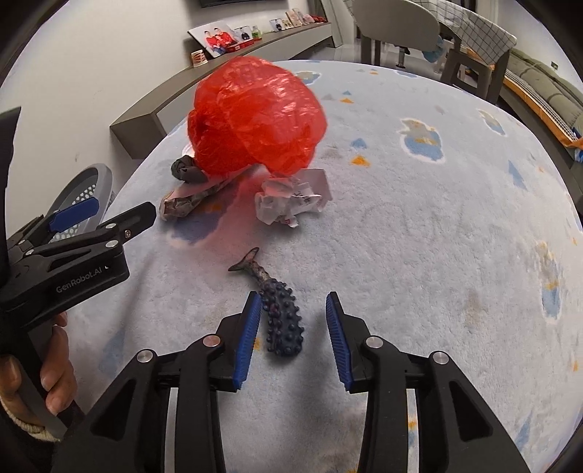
Find the distance between the bag at x=255, y=116 and the camera. I need it in cm. Looks like 9.7cm.
Of the surface at x=272, y=388 and the paper ball at x=291, y=202, which one is farther from the camera? The more distant is the paper ball at x=291, y=202.
Depth difference? the surface at x=117, y=135 vs. the surface at x=361, y=337. I need it in cm. Something like 52.0cm.
distance from camera to the wrapper at x=193, y=201, in cm? Close to 17.1cm.
Out of the surface at x=173, y=275 and the surface at x=462, y=331, which is closer in? The surface at x=462, y=331 is closer to the camera.
What's the distance from my viewpoint to the surface at x=278, y=106, in cm? Around 9.4cm.
